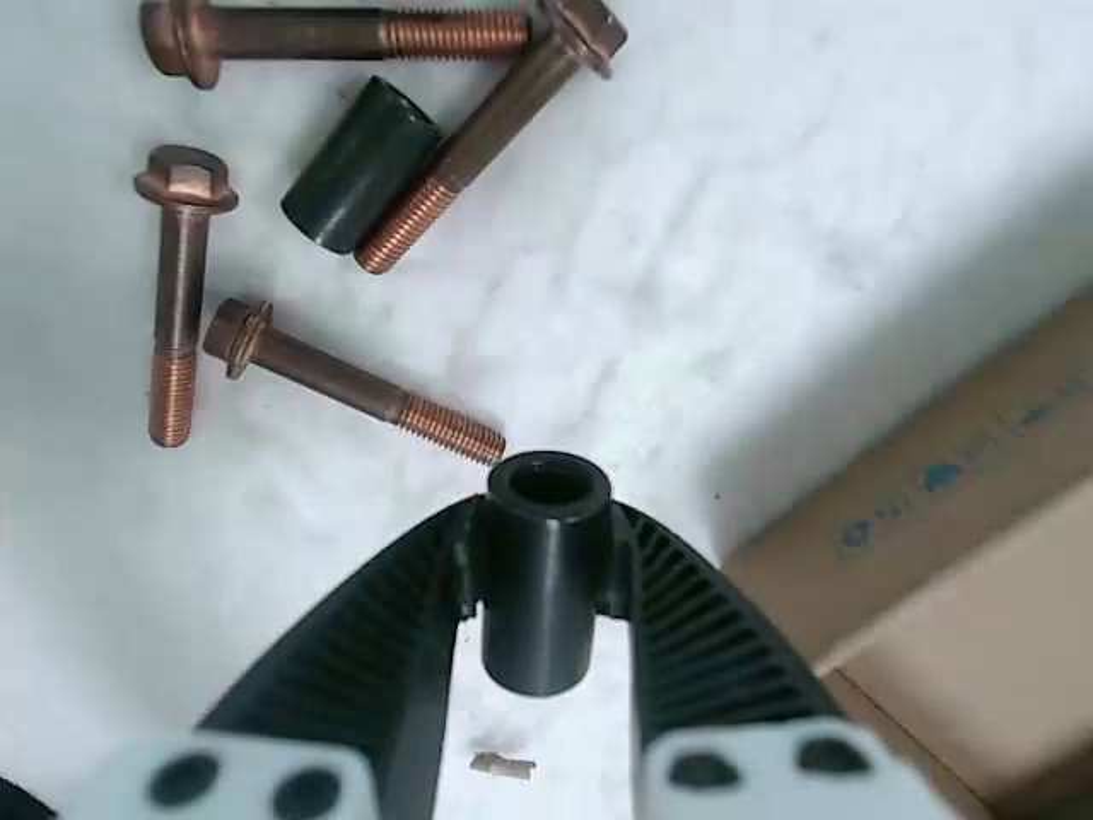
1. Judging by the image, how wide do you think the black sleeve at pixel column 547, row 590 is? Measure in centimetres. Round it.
3 centimetres
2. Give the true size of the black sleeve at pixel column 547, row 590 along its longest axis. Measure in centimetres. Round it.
4 centimetres
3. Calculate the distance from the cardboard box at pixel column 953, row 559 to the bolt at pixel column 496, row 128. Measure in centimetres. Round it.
12 centimetres
